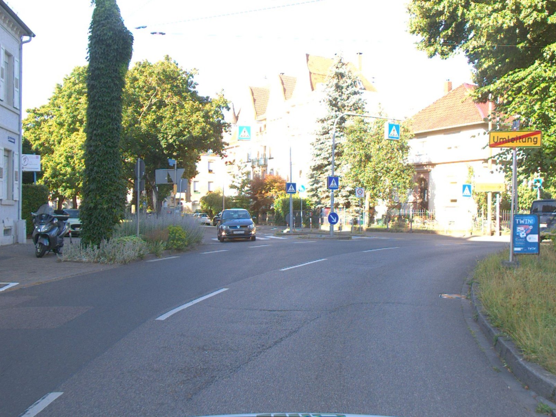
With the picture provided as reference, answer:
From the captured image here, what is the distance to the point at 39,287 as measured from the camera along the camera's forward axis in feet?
33.8

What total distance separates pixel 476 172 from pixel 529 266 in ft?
84.6

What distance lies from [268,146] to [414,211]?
33700mm

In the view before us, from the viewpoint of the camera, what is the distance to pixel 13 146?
22.3 m

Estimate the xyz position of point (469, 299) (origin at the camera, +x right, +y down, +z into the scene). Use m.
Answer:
(3.12, 1.41, 9.15)

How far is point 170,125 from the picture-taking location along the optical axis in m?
36.8

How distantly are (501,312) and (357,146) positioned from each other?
3375 cm

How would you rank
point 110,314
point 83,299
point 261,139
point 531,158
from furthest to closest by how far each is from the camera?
1. point 261,139
2. point 531,158
3. point 83,299
4. point 110,314

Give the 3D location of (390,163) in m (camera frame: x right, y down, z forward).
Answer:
(7.88, -3.05, 39.51)

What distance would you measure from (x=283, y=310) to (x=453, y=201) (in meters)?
36.4

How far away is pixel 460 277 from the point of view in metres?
11.7

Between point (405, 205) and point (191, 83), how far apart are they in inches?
757

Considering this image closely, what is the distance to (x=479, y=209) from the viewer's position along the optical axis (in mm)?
36431

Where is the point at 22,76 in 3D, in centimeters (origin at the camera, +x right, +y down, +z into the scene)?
(-1053, -519, 2299)

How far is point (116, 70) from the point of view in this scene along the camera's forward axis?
1594 cm

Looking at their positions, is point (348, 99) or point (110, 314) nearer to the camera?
point (110, 314)

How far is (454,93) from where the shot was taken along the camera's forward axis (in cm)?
4603

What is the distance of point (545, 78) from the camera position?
51.5 ft

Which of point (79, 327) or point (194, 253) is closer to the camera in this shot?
point (79, 327)

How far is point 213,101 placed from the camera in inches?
1556

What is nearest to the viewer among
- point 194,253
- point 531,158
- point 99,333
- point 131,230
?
point 99,333

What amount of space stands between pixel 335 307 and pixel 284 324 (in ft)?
4.40

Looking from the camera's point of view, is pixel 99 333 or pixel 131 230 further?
pixel 131 230
